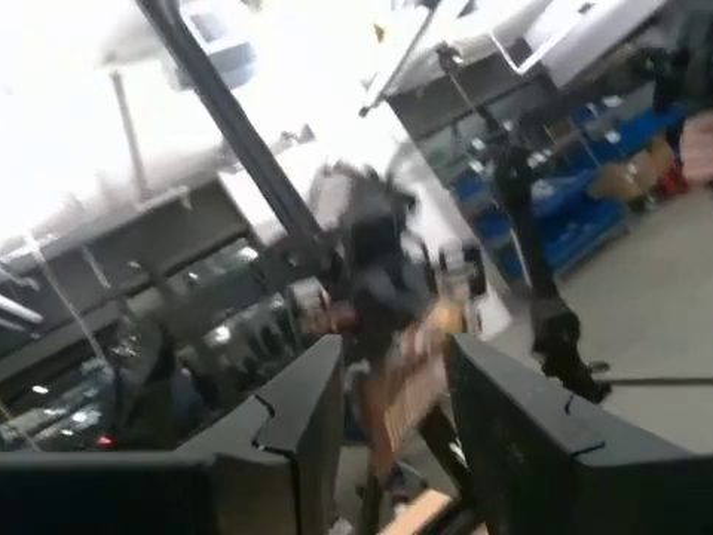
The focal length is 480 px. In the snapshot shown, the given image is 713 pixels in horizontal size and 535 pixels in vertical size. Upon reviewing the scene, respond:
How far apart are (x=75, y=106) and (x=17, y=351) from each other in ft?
6.498

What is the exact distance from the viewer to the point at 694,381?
2.250 meters

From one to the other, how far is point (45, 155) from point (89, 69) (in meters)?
0.706

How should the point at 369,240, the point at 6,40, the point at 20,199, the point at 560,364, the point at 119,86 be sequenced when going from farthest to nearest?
1. the point at 20,199
2. the point at 119,86
3. the point at 6,40
4. the point at 560,364
5. the point at 369,240

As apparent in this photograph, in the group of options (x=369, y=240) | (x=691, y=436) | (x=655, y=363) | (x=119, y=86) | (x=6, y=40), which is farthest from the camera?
(x=119, y=86)

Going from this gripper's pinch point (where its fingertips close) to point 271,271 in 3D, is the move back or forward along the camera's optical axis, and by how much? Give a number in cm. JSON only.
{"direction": "forward", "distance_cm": 39.1}

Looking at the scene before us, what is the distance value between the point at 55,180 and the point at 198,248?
1203 mm

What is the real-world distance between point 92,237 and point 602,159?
5.157 m

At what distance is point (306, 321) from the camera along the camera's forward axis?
408 mm

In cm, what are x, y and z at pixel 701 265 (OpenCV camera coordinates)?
(246.4, -1.5, 339.1)

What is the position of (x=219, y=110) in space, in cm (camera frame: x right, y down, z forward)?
(-18.5, -21.0, 64.7)

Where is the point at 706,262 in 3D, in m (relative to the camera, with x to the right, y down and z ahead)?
(2.511, -0.036, 3.411)

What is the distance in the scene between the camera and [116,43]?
2648 mm

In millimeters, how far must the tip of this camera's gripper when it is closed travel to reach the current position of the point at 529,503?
46

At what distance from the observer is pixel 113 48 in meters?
2.671

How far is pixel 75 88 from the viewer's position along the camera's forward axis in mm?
2743

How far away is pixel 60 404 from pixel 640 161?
594.3 centimetres

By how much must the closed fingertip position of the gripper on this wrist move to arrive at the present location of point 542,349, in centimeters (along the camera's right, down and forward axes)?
(28.3, 11.0, 64.5)

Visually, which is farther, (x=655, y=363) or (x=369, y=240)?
(x=655, y=363)

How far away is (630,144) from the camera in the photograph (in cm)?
529.9

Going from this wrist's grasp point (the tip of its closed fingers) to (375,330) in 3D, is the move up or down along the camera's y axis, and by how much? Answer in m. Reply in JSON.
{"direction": "down", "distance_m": 0.032}

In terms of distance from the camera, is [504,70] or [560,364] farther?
[504,70]

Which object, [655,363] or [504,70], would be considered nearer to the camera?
[655,363]

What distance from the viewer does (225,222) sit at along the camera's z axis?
13.998 feet

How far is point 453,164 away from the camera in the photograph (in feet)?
16.298

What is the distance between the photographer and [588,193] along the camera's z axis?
5.203 meters

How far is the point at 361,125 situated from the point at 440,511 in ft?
14.424
